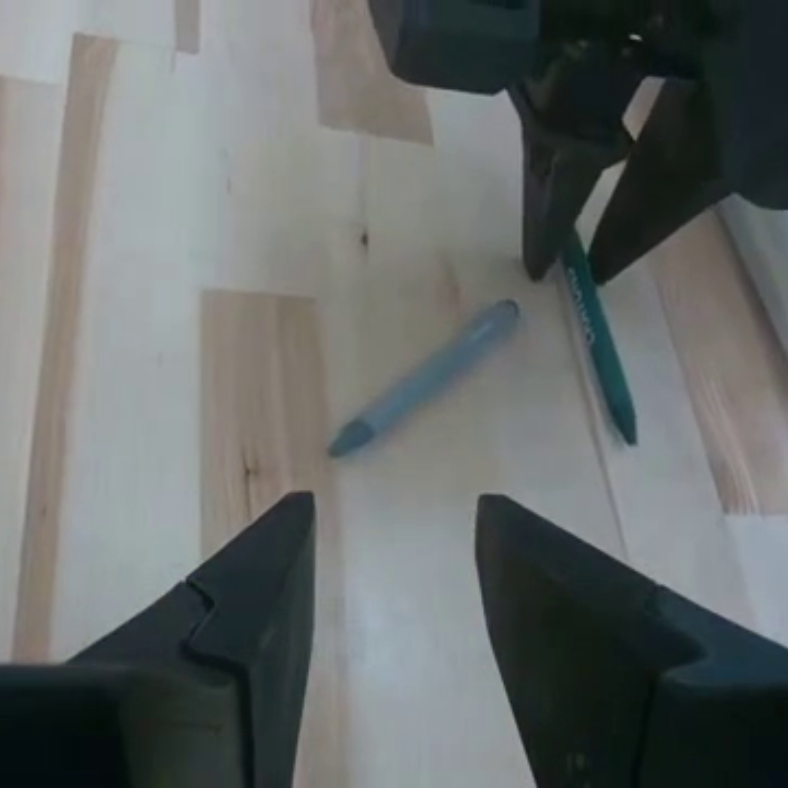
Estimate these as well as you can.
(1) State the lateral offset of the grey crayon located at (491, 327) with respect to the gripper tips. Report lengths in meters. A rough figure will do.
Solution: Something like 0.04 m right.
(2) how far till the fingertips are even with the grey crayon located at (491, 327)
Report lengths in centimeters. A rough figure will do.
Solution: About 14 cm, forward only.
